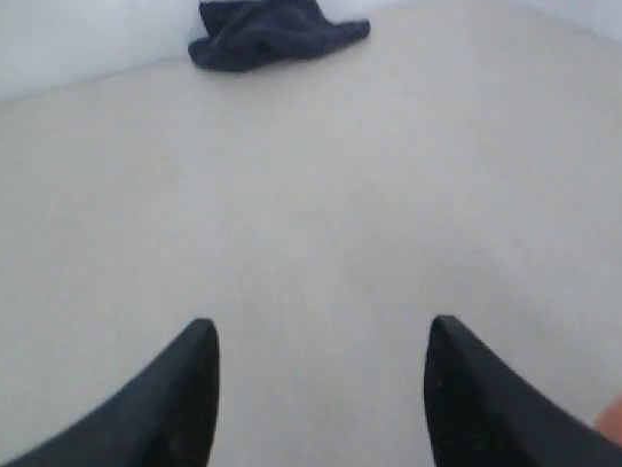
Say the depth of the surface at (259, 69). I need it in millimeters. 633 mm
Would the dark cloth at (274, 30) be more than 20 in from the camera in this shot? yes
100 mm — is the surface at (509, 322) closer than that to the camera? no
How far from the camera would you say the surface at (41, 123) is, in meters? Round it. 0.59 m
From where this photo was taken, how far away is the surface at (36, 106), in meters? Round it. 0.63 m
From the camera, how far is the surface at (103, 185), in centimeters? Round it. 46 cm
